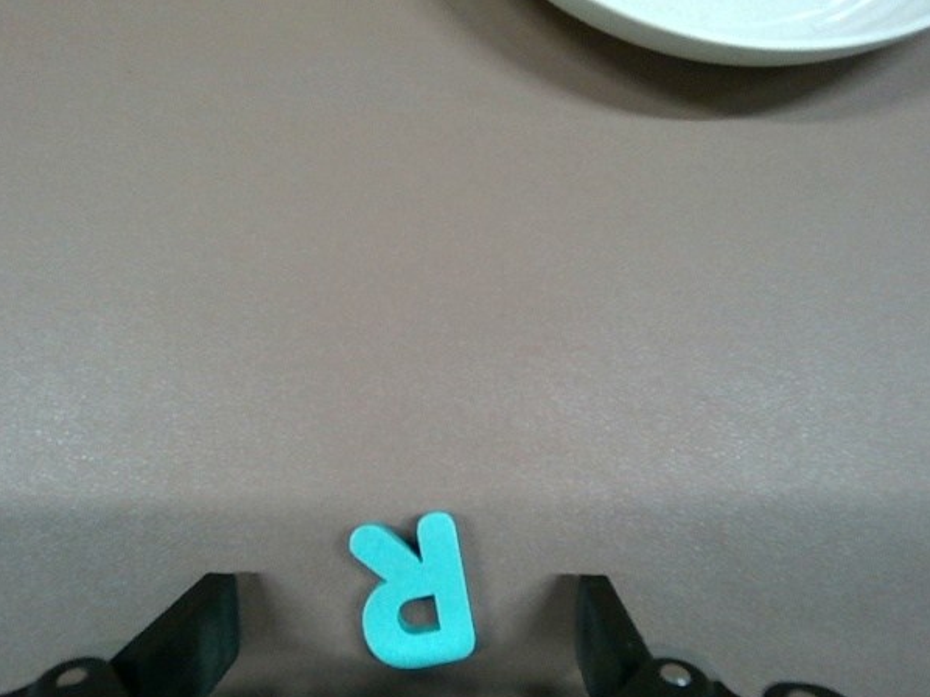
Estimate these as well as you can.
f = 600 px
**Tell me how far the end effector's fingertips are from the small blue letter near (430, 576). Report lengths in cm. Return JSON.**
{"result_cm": 2.9}

